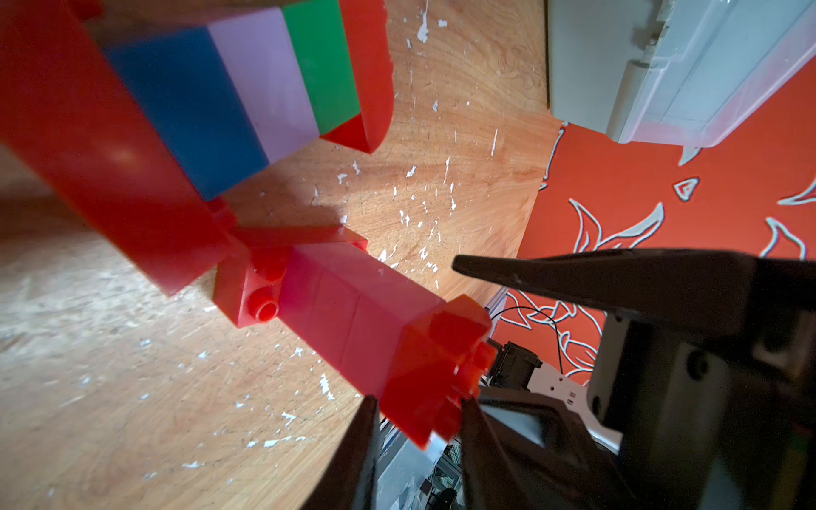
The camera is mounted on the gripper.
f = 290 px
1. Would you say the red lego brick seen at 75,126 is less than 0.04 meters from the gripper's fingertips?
No
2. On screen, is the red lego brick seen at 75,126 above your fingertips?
Yes
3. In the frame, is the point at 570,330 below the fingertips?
No
